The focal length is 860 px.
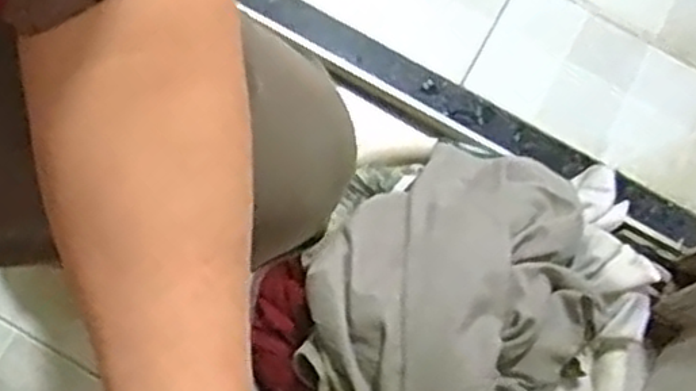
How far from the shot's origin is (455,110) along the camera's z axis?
865 mm

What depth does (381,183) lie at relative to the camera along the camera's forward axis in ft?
2.347

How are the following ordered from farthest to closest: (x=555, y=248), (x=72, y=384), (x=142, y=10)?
(x=72, y=384), (x=555, y=248), (x=142, y=10)

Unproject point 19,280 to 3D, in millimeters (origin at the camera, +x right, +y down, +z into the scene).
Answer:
(-296, 77, 759)

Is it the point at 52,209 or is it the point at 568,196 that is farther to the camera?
the point at 568,196

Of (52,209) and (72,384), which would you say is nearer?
(52,209)

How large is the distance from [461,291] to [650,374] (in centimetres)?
26.1

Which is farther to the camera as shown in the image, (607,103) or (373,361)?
(607,103)

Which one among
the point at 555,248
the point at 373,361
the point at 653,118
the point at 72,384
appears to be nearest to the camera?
the point at 373,361

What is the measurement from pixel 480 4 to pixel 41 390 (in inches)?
22.87

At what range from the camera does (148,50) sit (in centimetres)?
28.2

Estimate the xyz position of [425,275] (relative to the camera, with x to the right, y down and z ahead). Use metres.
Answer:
(0.056, 0.058, 0.631)

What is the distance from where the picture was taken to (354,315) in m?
0.602

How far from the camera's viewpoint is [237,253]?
289 mm

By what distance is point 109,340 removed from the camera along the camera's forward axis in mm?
277

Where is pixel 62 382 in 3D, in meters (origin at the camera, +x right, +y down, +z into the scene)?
(-0.249, 0.163, 0.734)

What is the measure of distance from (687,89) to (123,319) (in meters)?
0.750

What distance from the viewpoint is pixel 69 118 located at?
0.287 metres

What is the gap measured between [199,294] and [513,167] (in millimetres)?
447

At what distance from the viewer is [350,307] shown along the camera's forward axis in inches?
23.81

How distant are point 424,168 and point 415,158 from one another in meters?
0.023

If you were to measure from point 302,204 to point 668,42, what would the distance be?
2.284ft

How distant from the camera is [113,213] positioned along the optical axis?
277mm
